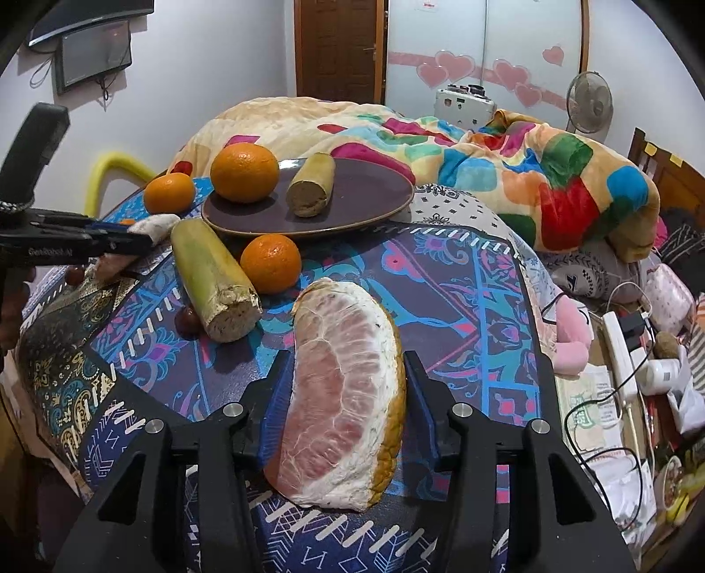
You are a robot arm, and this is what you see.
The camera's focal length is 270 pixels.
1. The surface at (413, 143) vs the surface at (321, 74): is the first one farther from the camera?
nope
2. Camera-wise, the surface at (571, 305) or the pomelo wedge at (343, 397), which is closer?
the pomelo wedge at (343, 397)
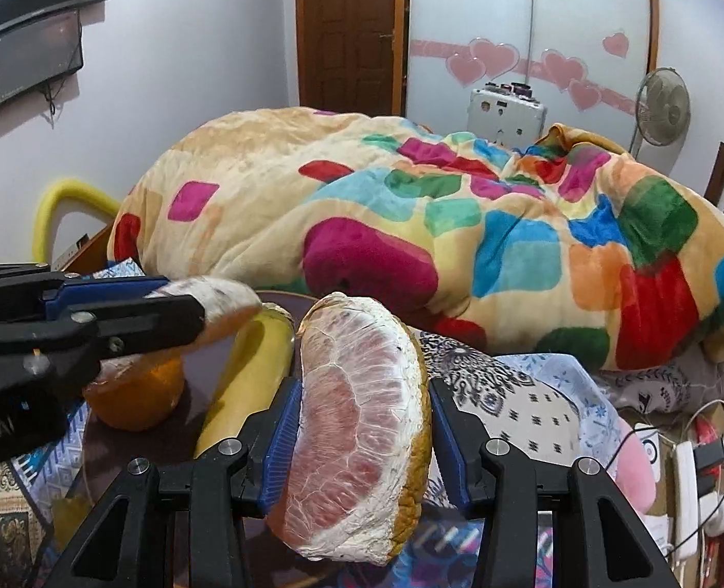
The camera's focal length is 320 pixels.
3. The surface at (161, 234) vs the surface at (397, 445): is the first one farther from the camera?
yep
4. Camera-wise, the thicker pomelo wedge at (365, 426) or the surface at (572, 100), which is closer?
the thicker pomelo wedge at (365, 426)
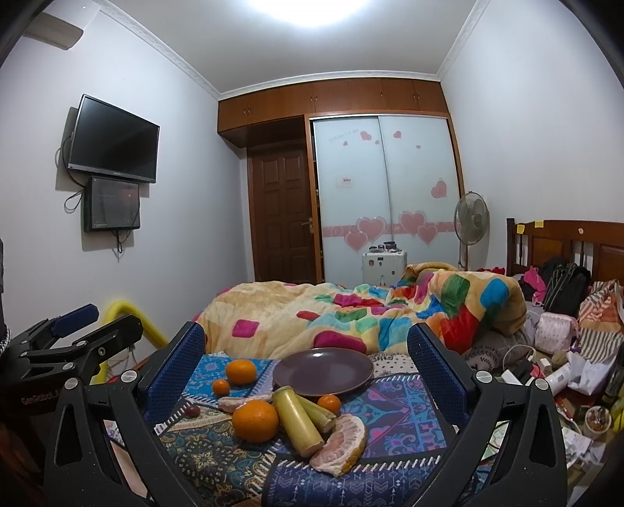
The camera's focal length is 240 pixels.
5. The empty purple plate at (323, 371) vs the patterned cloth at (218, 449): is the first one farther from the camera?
yep
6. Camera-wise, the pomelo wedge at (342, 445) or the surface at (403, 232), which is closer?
the pomelo wedge at (342, 445)
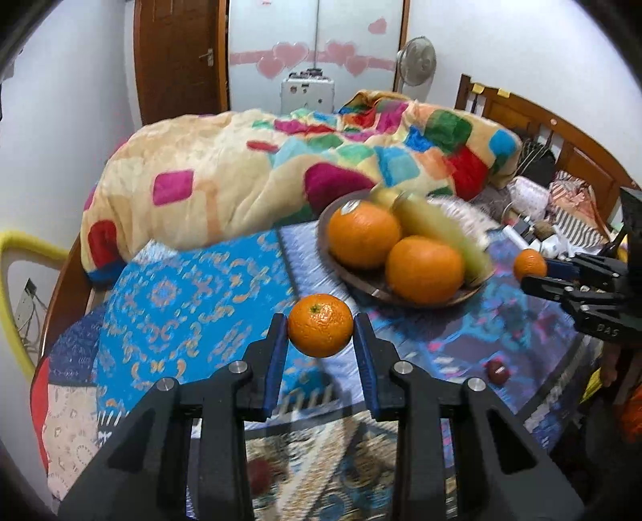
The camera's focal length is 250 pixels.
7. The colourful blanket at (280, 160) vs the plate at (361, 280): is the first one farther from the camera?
yep
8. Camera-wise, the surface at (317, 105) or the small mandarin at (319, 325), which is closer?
the small mandarin at (319, 325)
